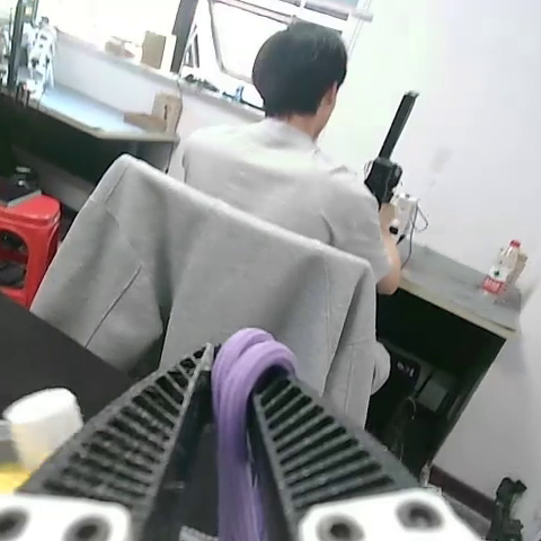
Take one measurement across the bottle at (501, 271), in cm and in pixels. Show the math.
Actual size ≈ 21.4 cm
Edge pixels: (490, 293), (518, 240)
Size in the image = √((518 - 490)² + (293 - 240)²) = 60 px
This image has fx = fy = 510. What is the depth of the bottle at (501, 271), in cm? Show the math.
Depth = focal length × actual size / size in the image = 510 × 21.4 / 60 = 181.9 cm
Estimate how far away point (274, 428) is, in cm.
10.3
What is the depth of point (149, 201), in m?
0.85
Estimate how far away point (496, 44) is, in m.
1.90
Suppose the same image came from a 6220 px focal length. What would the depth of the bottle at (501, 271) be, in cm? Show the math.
Depth = focal length × actual size / size in the image = 6220 × 21.4 / 60 = 2218.5 cm
